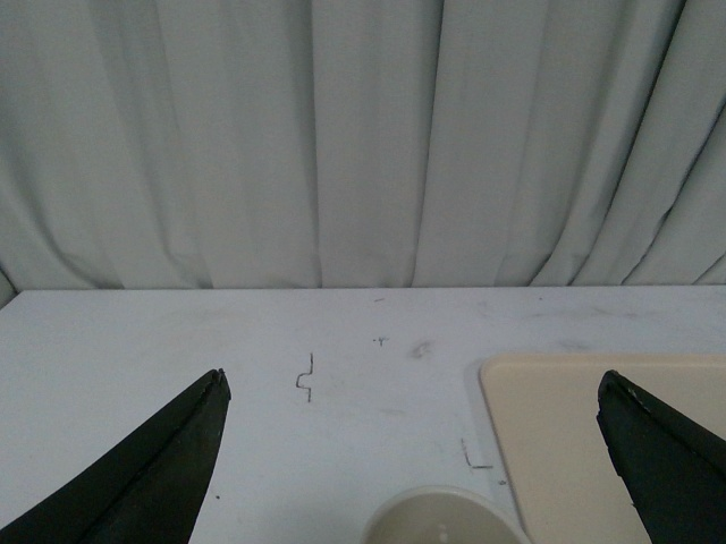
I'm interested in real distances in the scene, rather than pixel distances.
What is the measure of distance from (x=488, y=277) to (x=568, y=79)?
0.812 ft

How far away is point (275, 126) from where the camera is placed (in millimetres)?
459

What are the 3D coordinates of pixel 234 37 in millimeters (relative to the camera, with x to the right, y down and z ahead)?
(-117, -219, 409)

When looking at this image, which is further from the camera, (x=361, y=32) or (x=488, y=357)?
(x=488, y=357)

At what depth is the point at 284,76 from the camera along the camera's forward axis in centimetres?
43.3

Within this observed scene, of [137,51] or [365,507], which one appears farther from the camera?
[137,51]

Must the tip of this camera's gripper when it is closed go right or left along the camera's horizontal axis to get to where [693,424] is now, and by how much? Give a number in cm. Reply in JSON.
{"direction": "right", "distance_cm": 5.1}

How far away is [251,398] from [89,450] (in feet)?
0.463

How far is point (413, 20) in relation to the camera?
40.4 centimetres

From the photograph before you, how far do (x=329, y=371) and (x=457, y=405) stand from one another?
13.3 cm

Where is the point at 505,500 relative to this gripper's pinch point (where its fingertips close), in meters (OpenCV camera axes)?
(0.100, 0.148, 0.242)

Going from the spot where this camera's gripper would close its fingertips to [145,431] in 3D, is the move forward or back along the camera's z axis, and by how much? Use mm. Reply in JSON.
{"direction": "back", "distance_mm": 24}

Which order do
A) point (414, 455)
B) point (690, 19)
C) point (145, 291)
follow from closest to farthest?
1. point (414, 455)
2. point (690, 19)
3. point (145, 291)

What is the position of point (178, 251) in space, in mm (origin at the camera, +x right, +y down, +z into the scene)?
(-227, -34, 558)

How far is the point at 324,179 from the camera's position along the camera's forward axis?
1.607 ft

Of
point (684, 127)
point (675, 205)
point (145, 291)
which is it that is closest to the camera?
point (684, 127)

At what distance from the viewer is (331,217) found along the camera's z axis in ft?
1.710

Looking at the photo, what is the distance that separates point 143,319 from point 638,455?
22.12 inches

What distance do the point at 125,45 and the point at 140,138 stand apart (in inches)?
3.43

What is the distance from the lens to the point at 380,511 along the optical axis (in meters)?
0.248

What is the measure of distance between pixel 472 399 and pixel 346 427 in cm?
12.5

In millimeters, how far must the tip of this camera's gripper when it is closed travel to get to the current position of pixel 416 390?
358

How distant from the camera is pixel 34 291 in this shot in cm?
60.5

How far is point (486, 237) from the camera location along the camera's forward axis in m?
0.545

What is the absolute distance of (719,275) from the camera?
60.4 centimetres

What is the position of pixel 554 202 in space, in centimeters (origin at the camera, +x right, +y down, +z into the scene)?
(22.3, -8.9, 52.4)
